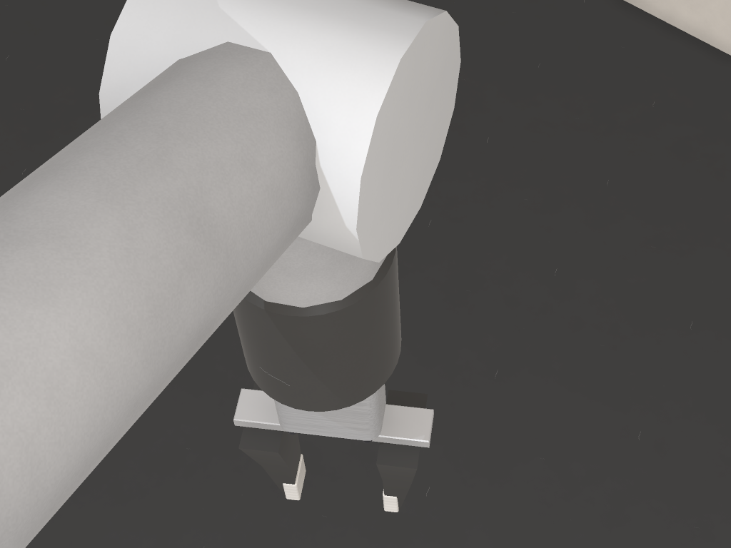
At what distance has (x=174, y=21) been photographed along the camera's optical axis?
1.124ft

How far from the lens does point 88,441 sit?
251 millimetres

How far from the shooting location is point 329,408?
1.522 ft

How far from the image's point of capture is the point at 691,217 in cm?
220.8

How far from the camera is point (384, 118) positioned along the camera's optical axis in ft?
1.078

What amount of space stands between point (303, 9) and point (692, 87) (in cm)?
223.6

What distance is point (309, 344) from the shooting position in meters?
0.426

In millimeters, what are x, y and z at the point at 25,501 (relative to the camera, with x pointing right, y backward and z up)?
(-68, -235, -45)

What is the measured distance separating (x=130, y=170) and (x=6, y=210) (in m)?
0.030

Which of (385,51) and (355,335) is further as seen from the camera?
(355,335)

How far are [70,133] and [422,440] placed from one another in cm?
199.0

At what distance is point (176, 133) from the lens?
0.973 feet

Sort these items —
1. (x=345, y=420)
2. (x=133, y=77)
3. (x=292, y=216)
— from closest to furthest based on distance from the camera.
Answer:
(x=292, y=216) → (x=133, y=77) → (x=345, y=420)

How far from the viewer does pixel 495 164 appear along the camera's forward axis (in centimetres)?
230.6

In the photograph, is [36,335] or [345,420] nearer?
[36,335]

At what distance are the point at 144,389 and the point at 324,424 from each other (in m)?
0.249

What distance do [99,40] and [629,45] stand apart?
1.146m

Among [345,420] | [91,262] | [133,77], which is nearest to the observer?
[91,262]

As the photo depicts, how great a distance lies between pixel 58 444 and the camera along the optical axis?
242 millimetres

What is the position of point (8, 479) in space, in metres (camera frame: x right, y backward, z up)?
(-0.069, -0.230, -0.040)

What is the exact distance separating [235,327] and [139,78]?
1.728 meters

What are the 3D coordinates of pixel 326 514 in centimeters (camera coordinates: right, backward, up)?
(-6.0, -182.4, -37.2)

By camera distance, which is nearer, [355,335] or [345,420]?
[355,335]
